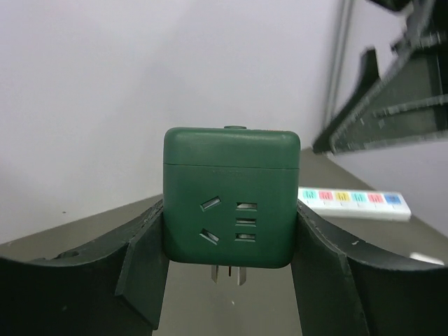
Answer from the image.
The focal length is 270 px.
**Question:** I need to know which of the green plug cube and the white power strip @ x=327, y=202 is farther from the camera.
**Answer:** the white power strip

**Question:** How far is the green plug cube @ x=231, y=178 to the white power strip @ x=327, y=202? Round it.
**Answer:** around 66 centimetres

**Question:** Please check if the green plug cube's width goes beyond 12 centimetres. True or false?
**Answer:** false

